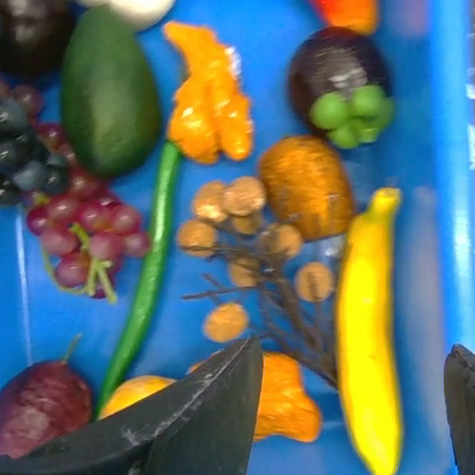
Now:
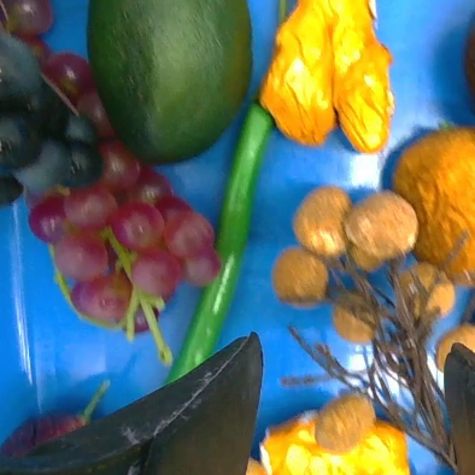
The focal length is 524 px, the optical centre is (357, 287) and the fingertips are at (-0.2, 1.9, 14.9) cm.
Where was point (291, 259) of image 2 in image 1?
[188, 225]
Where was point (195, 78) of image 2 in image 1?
[117, 118]
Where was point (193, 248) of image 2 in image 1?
[128, 228]
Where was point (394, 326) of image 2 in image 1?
[260, 263]
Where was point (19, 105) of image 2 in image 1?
[15, 135]
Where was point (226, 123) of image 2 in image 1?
[147, 151]
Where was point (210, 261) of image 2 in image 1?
[141, 237]
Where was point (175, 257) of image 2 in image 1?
[116, 234]
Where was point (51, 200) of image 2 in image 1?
[38, 208]
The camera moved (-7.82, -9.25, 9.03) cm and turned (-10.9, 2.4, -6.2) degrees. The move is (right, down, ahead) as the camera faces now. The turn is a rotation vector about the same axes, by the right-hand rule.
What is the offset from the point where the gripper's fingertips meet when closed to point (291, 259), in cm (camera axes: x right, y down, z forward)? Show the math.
Match in image 1: (188, 225)
Lens distortion: small
With the camera's turn undone = (188, 225) rotated by (10.9, -2.4, 6.2) degrees = (169, 98)
Parallax in y = 98 - 259 = -161 px
Pixels from centre = 98 - 287 = -189 px
Depth = (focal length * move down - pixels from centre * move ahead) / parallax = (524 * (-9.25) - (-189) * 9.03) / (-161) = (-4847 - (-1706.67)) / (-161) = -3140.33 / (-161) = 19.5 cm
Right of the camera = (x - centre x) * depth / focal length = (291 - 357) * 19.5 / 524 = -2.5 cm
Down from the camera = (y - centre y) * depth / focal length = (259 - 287) * 19.5 / 524 = -1.0 cm
Offset = (right, down, depth) - fingertips = (-2.5, -1.0, 19.5) - (-0.2, 1.9, 14.9) = (-2.3, -2.9, 4.6) cm
Would closing now pinch that exact spot? no
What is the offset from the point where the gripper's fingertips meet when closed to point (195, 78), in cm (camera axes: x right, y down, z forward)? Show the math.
Match in image 1: (117, 118)
Lens distortion: small
With the camera's turn undone = (117, 118) rotated by (10.9, -2.4, 6.2) degrees = (94, -36)
Parallax in y = -36 - 78 = -114 px
Pixels from centre = -36 - 287 = -323 px
Depth = (focal length * move down - pixels from centre * move ahead) / parallax = (524 * (-9.25) - (-323) * 9.03) / (-114) = (-4847 - (-2916.69)) / (-114) = -1930.31 / (-114) = 16.9 cm
Right of the camera = (x - centre x) * depth / focal length = (195 - 357) * 16.9 / 524 = -5.2 cm
Down from the camera = (y - centre y) * depth / focal length = (78 - 287) * 16.9 / 524 = -6.7 cm
Offset = (right, down, depth) - fingertips = (-5.2, -6.7, 16.9) - (-0.2, 1.9, 14.9) = (-5.0, -8.6, 2.0) cm
Would closing now pinch that exact spot? no
